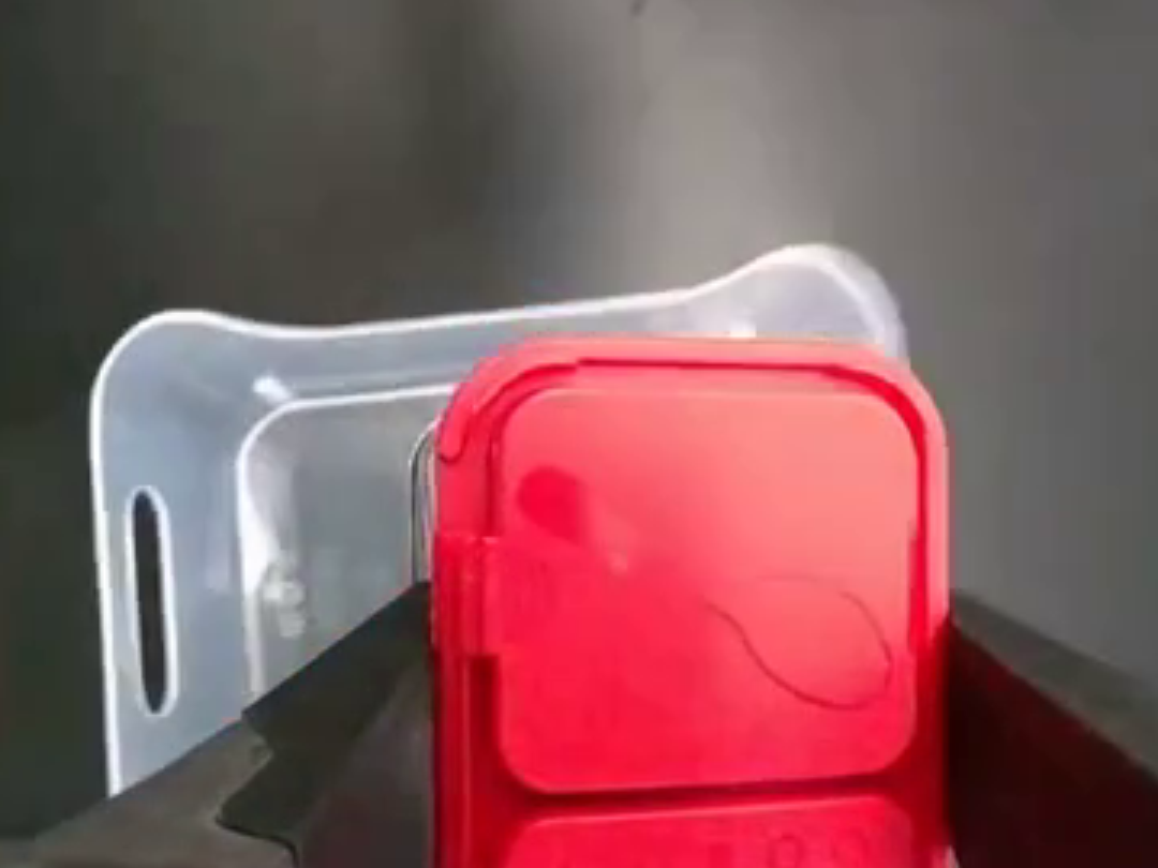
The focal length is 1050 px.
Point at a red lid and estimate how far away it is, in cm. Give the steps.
Pixel: (693, 483)
Opposite edges: (439, 681), (940, 681)
Size in pixels = 940 − 439 = 501 px
Physical size ≈ 4.5 cm
Distance = focal length × physical size / size in pixels = 1050 × 4.5 / 501 = 9.4 cm
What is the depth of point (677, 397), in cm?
9.0
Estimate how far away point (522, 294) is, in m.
0.323
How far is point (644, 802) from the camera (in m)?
0.088
